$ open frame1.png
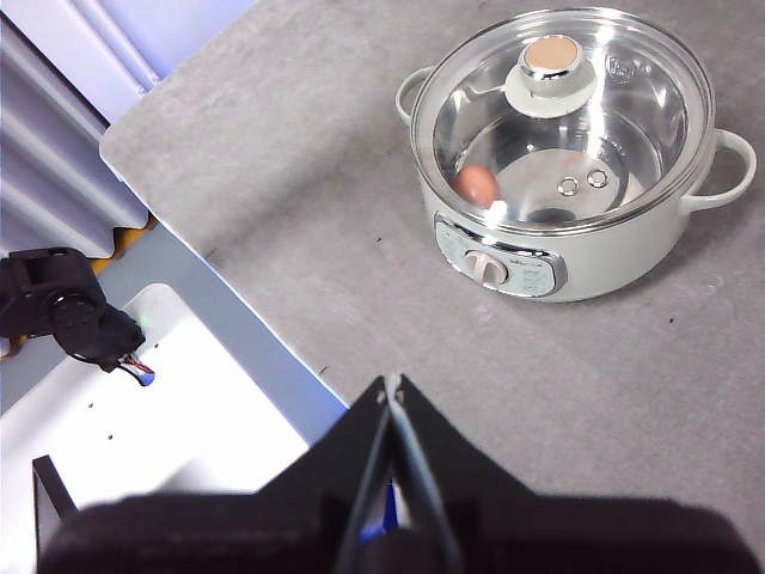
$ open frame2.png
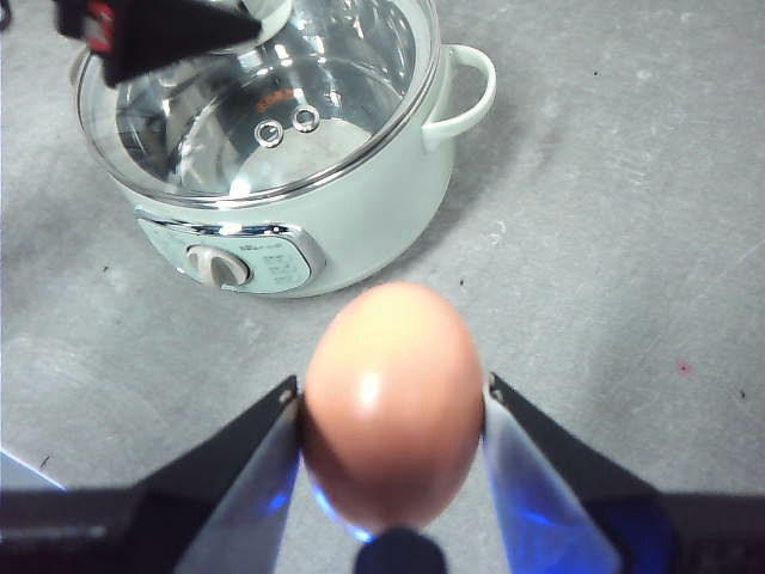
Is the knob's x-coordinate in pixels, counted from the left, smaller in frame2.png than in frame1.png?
yes
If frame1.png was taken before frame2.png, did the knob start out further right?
yes
